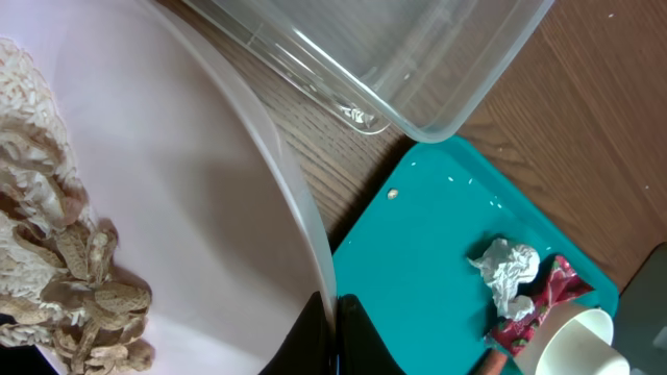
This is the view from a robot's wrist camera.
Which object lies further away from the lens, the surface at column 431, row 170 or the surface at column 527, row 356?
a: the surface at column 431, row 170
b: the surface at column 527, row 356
b
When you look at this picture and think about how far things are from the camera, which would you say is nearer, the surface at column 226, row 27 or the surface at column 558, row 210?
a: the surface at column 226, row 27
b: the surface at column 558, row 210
a
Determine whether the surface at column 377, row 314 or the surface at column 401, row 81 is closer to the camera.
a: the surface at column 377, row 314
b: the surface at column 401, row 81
b
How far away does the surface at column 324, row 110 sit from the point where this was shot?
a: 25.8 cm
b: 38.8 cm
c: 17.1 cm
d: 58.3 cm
a
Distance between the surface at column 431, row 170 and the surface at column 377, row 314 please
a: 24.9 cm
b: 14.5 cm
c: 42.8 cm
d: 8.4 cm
b
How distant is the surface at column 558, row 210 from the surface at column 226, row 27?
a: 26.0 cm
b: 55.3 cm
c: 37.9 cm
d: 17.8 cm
c
